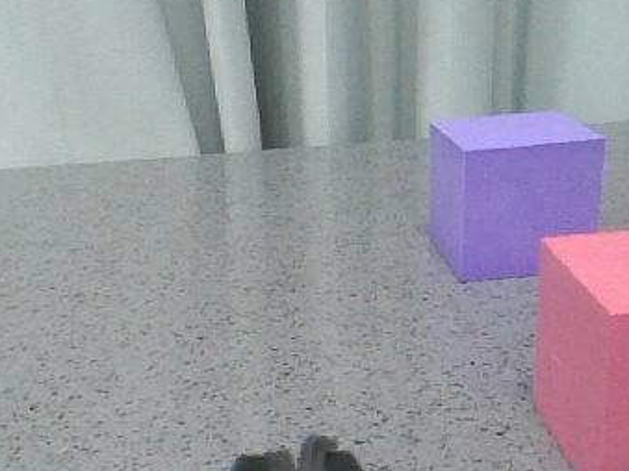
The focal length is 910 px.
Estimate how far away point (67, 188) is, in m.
0.581
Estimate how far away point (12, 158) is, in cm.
63.7
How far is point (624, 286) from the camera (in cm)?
24.3
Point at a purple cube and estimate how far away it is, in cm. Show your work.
Pixel: (516, 177)
Opposite edges: (433, 196), (600, 196)
Size in pixels = 600 - 433 = 167 px
Physical size ≈ 7.5 cm
Depth = focal length × physical size / size in pixels = 910 × 7.5 / 167 = 40.9 cm
